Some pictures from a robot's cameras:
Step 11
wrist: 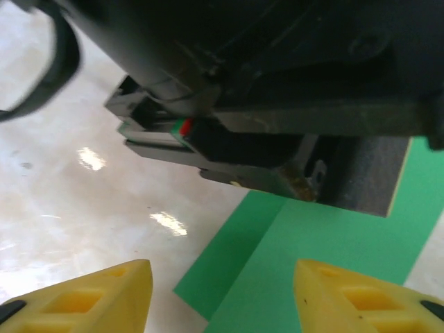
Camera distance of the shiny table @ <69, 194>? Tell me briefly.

14.2 centimeters from the camera.

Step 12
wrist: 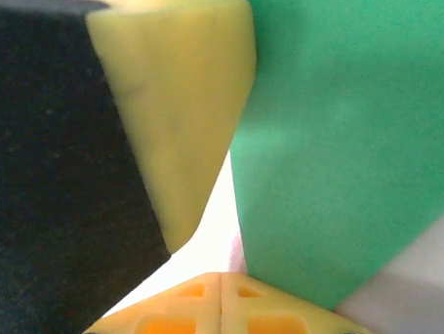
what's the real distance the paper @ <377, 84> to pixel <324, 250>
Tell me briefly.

~3.3 centimeters

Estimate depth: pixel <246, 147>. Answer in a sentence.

It's about 8.2 centimeters away.

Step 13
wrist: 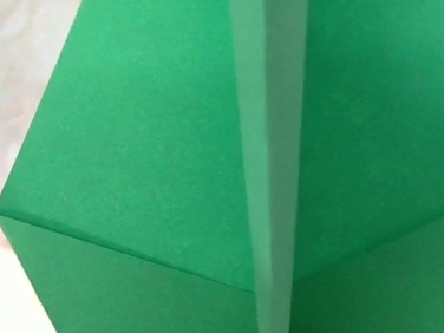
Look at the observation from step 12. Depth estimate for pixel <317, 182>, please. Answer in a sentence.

Pixel <317, 182> sits about 7.1 centimeters away.

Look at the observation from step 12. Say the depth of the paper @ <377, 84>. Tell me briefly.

Somewhere near 5.8 centimeters.

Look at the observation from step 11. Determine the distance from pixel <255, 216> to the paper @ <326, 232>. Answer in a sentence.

It comes to 4.1 centimeters.

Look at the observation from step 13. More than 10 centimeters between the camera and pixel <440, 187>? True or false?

false

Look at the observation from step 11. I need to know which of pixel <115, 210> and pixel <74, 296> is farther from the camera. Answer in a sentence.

The farther one is pixel <115, 210>.

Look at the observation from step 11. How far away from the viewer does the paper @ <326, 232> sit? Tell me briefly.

Around 15.1 centimeters.

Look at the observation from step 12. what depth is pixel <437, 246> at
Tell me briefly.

Around 5.8 centimeters.

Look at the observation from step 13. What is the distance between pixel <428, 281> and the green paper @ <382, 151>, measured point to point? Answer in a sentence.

My estimate is 2.7 centimeters.

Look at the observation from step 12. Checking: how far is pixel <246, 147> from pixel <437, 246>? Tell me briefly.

4.0 centimeters or so.

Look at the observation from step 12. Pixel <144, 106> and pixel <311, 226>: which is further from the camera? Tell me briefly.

pixel <311, 226>

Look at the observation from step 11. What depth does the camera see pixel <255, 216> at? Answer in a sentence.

It's 15.0 centimeters away.

